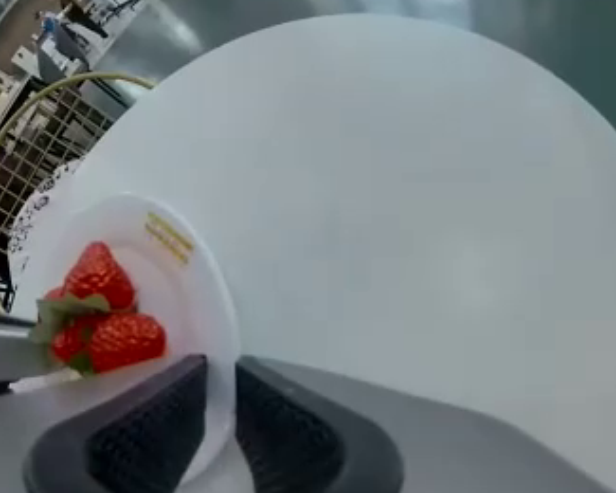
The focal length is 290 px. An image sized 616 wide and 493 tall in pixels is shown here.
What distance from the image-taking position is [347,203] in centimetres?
13.2

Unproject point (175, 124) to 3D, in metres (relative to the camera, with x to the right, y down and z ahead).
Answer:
(-0.107, -0.104, 0.208)

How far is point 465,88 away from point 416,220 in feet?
0.243

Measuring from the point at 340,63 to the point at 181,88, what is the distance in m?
0.152

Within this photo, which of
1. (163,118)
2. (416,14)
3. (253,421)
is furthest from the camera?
(416,14)

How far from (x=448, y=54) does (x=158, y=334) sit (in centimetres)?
21.6

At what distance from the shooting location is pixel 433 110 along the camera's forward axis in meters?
0.131

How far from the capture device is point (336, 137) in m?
0.146

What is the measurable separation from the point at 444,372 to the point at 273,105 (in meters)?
0.166

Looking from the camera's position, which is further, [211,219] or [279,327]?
[211,219]

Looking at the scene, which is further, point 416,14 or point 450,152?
point 416,14

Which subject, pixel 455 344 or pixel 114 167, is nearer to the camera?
pixel 455 344

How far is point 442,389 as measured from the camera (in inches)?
3.80

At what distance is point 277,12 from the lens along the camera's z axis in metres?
1.478

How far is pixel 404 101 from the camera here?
13.8 cm

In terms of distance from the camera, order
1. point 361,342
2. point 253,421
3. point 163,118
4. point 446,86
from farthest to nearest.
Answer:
point 163,118 → point 446,86 → point 361,342 → point 253,421

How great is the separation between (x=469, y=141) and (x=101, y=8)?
6690mm

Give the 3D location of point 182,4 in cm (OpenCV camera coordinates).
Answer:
(-112.6, -252.0, 217.1)

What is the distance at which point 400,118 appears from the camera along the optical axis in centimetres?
13.6

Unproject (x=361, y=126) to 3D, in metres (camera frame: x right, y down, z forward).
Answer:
(0.029, -0.060, 0.143)

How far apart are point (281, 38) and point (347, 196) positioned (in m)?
0.152

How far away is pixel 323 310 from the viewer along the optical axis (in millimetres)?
120

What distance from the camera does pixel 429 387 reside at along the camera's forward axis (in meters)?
0.098
